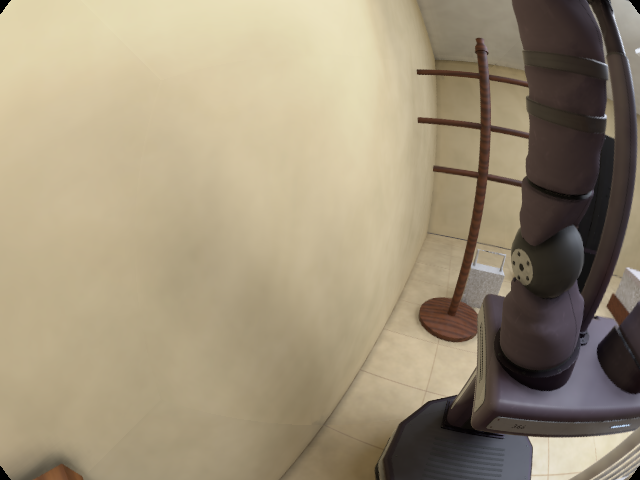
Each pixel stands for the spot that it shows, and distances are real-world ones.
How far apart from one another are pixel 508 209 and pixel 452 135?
134.4cm

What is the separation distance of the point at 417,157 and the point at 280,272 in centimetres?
145.7

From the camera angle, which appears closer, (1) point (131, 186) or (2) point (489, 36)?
(1) point (131, 186)

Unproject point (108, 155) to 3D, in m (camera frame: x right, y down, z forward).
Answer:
(-0.187, -0.075, 0.139)

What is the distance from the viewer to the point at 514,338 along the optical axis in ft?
0.75

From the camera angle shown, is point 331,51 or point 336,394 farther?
point 336,394

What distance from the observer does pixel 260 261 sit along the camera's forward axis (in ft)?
1.15

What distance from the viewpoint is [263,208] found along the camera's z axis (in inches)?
13.20

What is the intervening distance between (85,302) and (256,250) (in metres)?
0.24

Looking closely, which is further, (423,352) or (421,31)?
(421,31)

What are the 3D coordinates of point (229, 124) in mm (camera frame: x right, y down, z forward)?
(-110, -141, 249)

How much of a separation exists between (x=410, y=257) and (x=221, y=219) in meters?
1.94

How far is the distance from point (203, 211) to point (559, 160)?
380mm

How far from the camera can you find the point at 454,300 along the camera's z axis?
4.702ft

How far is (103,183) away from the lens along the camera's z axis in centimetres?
14.1

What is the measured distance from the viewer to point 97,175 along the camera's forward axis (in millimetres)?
134

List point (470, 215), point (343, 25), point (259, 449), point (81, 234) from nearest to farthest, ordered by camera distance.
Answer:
point (81, 234)
point (343, 25)
point (259, 449)
point (470, 215)

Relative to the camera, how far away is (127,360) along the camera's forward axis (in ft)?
0.57

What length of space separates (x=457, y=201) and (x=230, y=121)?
352.2 cm

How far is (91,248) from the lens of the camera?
140 mm

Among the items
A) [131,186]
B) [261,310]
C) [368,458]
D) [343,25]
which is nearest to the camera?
[131,186]

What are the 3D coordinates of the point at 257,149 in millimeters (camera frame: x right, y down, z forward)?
(-86, -124, 299)

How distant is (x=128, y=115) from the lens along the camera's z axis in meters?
0.14
